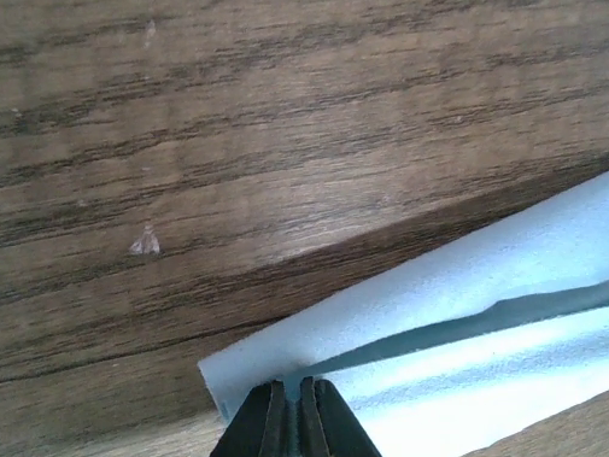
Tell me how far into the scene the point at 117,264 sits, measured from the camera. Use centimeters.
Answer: 8.9 cm
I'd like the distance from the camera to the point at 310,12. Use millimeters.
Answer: 87 mm
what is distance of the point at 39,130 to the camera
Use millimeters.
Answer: 79 mm
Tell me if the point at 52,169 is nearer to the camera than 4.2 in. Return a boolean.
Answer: true
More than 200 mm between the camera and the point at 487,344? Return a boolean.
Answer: false
